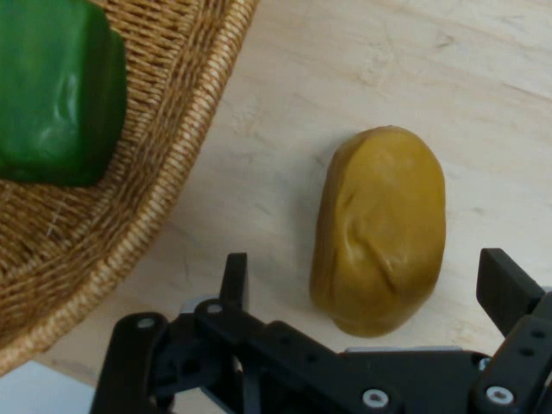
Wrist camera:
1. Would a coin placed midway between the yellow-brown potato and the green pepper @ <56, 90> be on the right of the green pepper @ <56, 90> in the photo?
yes
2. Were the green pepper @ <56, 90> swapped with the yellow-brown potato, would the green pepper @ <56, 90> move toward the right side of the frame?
yes
